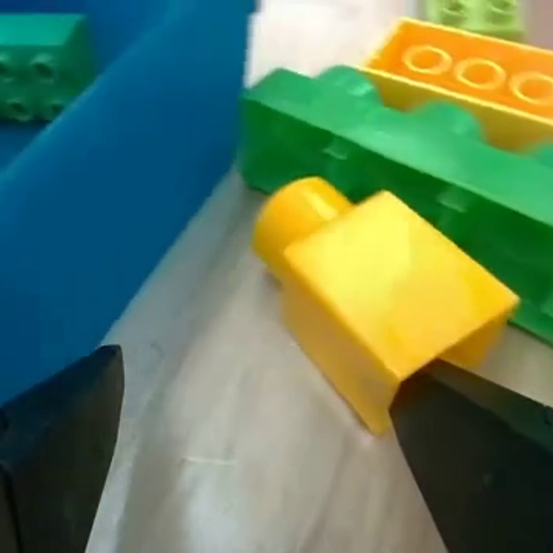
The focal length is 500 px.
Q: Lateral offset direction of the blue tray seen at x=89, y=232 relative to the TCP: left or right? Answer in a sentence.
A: To reach the blue tray seen at x=89, y=232, the hand has to go left.
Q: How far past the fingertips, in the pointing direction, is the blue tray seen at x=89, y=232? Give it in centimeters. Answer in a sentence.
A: Moving straight along its axis, the tool tip reaches the level of the blue tray seen at x=89, y=232 after 0.9 cm.
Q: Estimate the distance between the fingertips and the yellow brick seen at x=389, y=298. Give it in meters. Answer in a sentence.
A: The distance separating the yellow brick seen at x=389, y=298 from the fingertips is 0.031 m.
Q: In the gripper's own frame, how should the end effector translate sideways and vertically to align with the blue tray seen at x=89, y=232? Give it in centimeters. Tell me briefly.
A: You'd move 3.7 cm to the left and 2.8 cm up.
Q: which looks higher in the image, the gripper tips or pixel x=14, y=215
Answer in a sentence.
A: Pixel x=14, y=215 is higher in the image.
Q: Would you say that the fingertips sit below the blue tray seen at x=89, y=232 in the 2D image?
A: Yes.
